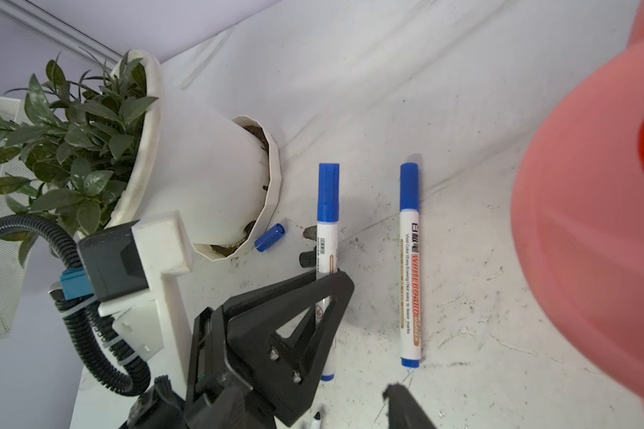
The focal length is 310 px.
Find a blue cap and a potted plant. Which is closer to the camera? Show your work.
Blue cap: at (329, 170), depth ≈ 18.7 cm
Potted plant: at (127, 153), depth ≈ 22.6 cm
Depths: 18.7 < 22.6
Closer: blue cap
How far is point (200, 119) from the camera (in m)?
0.272
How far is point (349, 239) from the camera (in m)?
0.266
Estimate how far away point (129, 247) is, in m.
0.147
